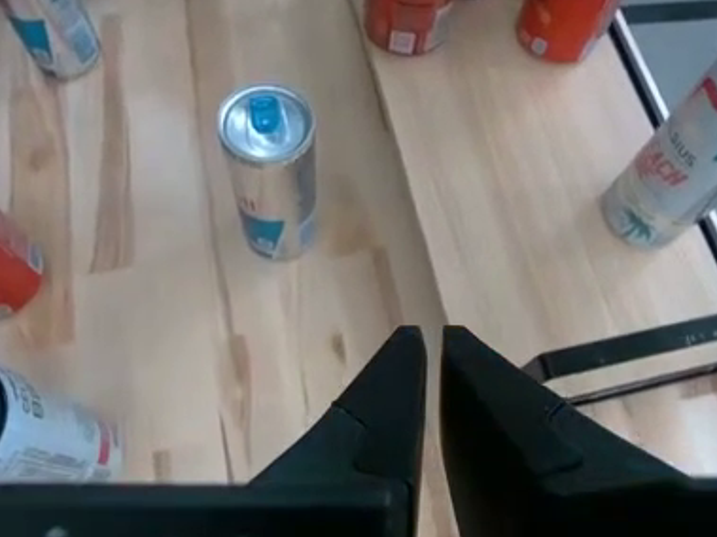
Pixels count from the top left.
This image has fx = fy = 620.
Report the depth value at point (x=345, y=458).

Around 6.2 centimeters.

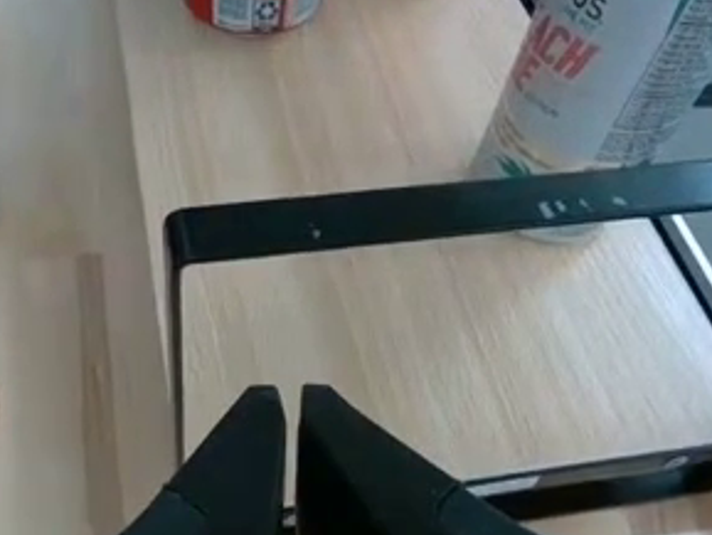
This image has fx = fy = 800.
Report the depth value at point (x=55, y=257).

Around 32.8 centimeters.

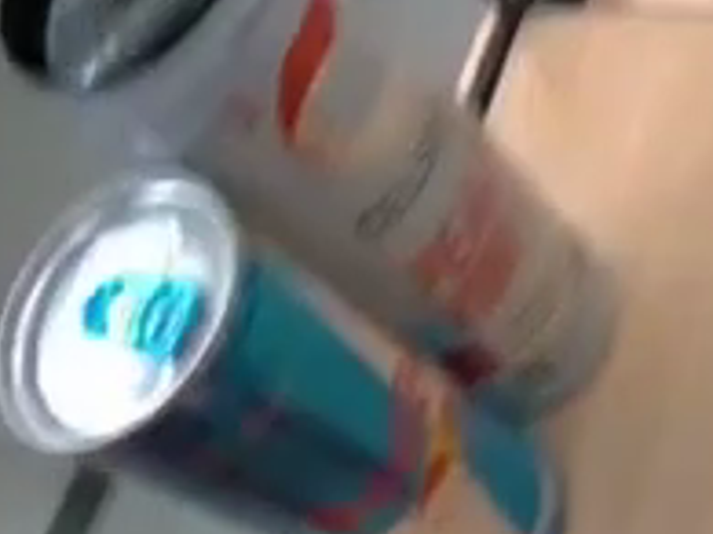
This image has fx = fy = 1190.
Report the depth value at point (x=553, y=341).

Around 29.8 centimeters.

